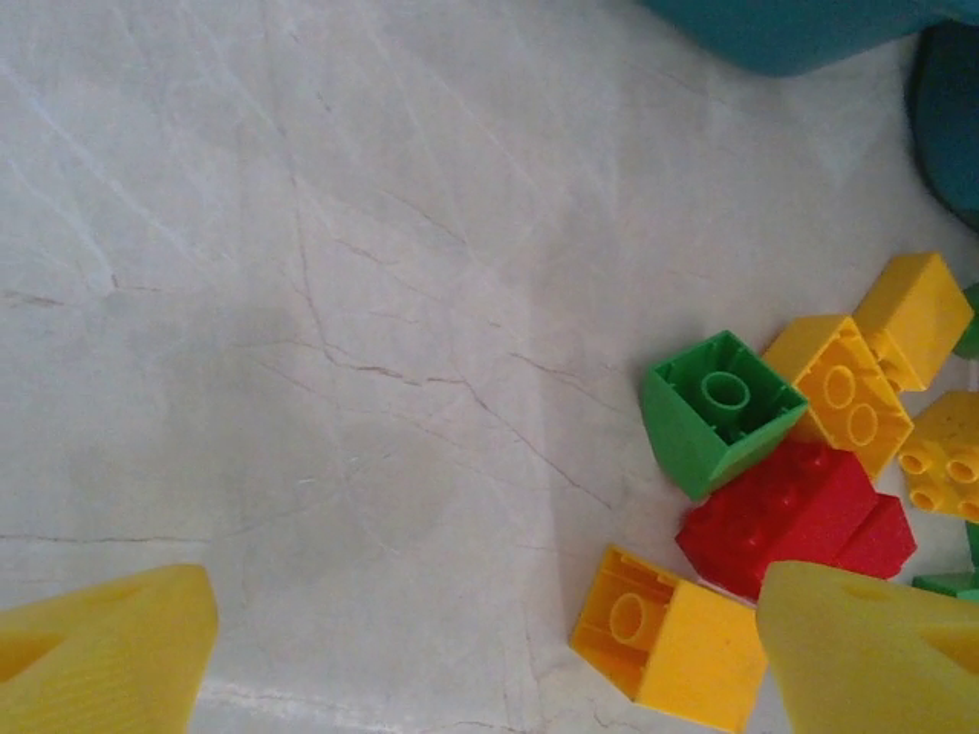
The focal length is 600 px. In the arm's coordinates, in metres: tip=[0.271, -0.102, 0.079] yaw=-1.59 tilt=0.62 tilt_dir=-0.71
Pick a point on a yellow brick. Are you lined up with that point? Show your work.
Yellow brick: pixel (820, 352)
Going straight down, the gripper lands at: (380, 514)
Error right in the picture ≈ 0.122 m
Error up in the picture ≈ 0.040 m
Picture right, in the arm's axes = (cos(yaw), sin(yaw)) = (cos(-1.59), sin(-1.59)) = (-0.019, -1.000)
Picture up, in the arm's axes = (-sin(yaw), cos(yaw)) = (1.000, -0.019)
Move = error right × picture right + error up × picture up = 0.122 × (-0.019, -1.000) + 0.040 × (1.000, -0.019) = (0.038, -0.123) m
Goal = tip + move = (0.271, -0.102) + (0.038, -0.123) = (0.309, -0.225) m
Length of the move = √(0.038² + (-0.123)²) = 0.129 m
Lined up (within 0.02 m)? 0.129 ≥ 0.02, so no
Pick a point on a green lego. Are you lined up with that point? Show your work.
Green lego: pixel (719, 409)
Going straight down, the gripper lands at: (380, 514)
Error right in the picture ≈ 0.087 m
Error up in the picture ≈ 0.025 m
Picture right, in the arm's axes = (cos(yaw), sin(yaw)) = (cos(-1.59), sin(-1.59)) = (-0.019, -1.000)
Picture up, in the arm's axes = (-sin(yaw), cos(yaw)) = (1.000, -0.019)
Move = error right × picture right + error up × picture up = 0.087 × (-0.019, -1.000) + 0.025 × (1.000, -0.019) = (0.023, -0.087) m
Goal = tip + move = (0.271, -0.102) + (0.023, -0.087) = (0.294, -0.189) m
Length of the move = √(0.023² + (-0.087)²) = 0.090 m
Lined up (within 0.02 m)? 0.090 ≥ 0.02, so no
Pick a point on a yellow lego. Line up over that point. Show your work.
Yellow lego: pixel (675, 643)
Going straight down, the gripper lands at: (380, 514)
Error right in the picture ≈ 0.064 m
Error up in the picture ≈ -0.032 m
Picture right, in the arm's axes = (cos(yaw), sin(yaw)) = (cos(-1.59), sin(-1.59)) = (-0.019, -1.000)
Picture up, in the arm's axes = (-sin(yaw), cos(yaw)) = (1.000, -0.019)
Move = error right × picture right + error up × picture up = 0.064 × (-0.019, -1.000) + (-0.032) × (1.000, -0.019) = (-0.033, -0.063) m
Goal = tip + move = (0.271, -0.102) + (-0.033, -0.063) = (0.238, -0.165) m
Length of the move = √((-0.033)² + (-0.063)²) = 0.071 m
Already lined up (within 0.02 m)? 0.071 ≥ 0.02, so no
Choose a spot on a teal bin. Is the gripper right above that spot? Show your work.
Teal bin: pixel (770, 37)
Going straight down, the gripper lands at: (380, 514)
Error right in the picture ≈ 0.101 m
Error up in the picture ≈ 0.126 m
Picture right, in the arm's axes = (cos(yaw), sin(yaw)) = (cos(-1.59), sin(-1.59)) = (-0.019, -1.000)
Picture up, in the arm's axes = (-sin(yaw), cos(yaw)) = (1.000, -0.019)
Move = error right × picture right + error up × picture up = 0.101 × (-0.019, -1.000) + 0.126 × (1.000, -0.019) = (0.124, -0.103) m
Goal = tip + move = (0.271, -0.102) + (0.124, -0.103) = (0.395, -0.205) m
Length of the move = √(0.124² + (-0.103)²) = 0.161 m
Lined up (within 0.02 m)? 0.161 ≥ 0.02, so no
